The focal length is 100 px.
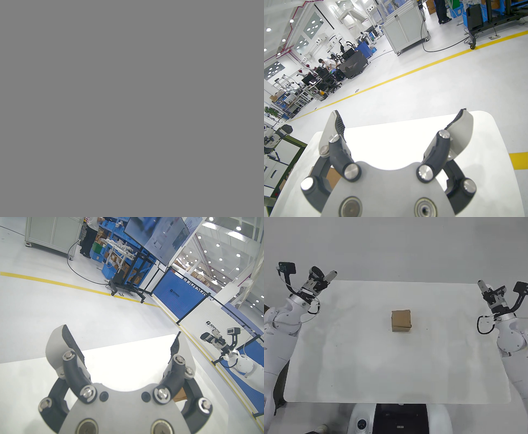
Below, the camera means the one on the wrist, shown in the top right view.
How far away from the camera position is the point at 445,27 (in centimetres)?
244.0

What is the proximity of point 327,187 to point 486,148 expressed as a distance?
27.8 centimetres

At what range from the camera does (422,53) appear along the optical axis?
2.069m

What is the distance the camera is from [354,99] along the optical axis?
2.283m

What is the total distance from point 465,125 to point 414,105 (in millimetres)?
1167

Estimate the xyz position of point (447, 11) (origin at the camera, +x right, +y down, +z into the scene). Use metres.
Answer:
(1.648, -2.838, 2.764)

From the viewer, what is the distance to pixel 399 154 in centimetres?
29.2

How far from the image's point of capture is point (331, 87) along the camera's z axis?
3.585m

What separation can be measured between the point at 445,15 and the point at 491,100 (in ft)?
10.008

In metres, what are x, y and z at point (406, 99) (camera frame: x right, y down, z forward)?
(0.168, -0.060, 1.382)

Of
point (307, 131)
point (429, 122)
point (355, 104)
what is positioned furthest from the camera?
point (307, 131)

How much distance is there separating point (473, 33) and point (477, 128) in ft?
5.869

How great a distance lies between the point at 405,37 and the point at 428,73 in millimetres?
1292

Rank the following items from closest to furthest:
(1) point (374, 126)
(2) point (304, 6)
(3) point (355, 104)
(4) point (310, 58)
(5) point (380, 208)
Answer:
(5) point (380, 208)
(1) point (374, 126)
(3) point (355, 104)
(2) point (304, 6)
(4) point (310, 58)

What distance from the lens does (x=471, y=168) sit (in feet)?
0.613

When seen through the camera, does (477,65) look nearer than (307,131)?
Yes

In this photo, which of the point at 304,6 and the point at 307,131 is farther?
the point at 304,6

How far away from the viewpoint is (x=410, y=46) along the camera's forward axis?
2670 mm

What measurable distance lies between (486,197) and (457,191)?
18.4cm

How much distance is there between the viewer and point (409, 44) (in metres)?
2.272

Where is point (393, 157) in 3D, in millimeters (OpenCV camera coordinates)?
(-2, 165, 295)

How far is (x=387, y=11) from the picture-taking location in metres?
2.048

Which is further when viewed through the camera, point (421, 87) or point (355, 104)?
point (355, 104)
